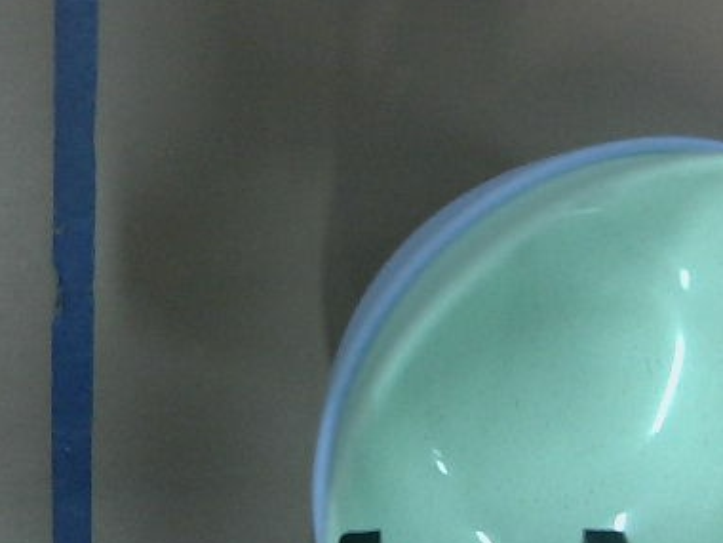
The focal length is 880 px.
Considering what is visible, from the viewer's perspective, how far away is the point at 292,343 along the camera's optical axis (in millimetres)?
250

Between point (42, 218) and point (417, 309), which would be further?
point (42, 218)

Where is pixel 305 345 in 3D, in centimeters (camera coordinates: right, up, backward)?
(-1.6, -2.1, -25.1)

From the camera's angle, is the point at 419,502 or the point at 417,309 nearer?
the point at 417,309

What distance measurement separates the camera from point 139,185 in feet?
0.761

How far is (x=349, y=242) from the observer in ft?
0.814

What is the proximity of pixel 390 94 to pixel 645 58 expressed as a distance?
0.263ft

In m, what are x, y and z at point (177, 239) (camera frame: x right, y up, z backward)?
(-0.048, 0.009, -0.237)

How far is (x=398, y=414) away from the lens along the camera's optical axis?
0.241 meters

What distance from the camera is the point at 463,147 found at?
0.251m

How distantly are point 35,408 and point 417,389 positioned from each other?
0.332 ft

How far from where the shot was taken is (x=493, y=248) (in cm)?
17.9

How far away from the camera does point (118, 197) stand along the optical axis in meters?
0.231

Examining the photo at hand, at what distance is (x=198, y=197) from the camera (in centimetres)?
23.6

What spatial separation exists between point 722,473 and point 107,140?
0.194 m

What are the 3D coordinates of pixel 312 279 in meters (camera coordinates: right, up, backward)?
(-0.013, -0.002, -0.248)

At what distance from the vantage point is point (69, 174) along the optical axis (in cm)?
22.7

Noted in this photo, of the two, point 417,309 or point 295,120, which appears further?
point 295,120

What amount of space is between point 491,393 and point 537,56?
0.098 meters

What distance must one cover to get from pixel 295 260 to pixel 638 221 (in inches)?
3.71

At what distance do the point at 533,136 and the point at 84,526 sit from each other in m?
0.167

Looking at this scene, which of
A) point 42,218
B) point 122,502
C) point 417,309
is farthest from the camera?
point 122,502

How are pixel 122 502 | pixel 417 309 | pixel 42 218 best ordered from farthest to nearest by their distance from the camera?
pixel 122 502, pixel 42 218, pixel 417 309
